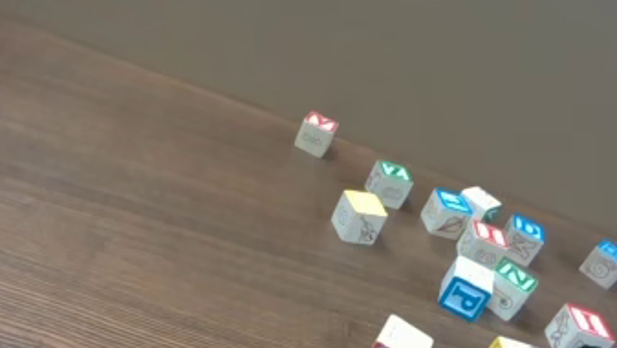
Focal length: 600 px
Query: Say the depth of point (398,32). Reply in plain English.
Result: The scene depth at point (398,32) is 0.589 m.
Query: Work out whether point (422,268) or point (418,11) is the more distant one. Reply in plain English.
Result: Of point (422,268) and point (418,11), the one with the larger depth is point (418,11).
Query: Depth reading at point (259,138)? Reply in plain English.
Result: Along the camera's viewing axis, point (259,138) is 0.567 m out.
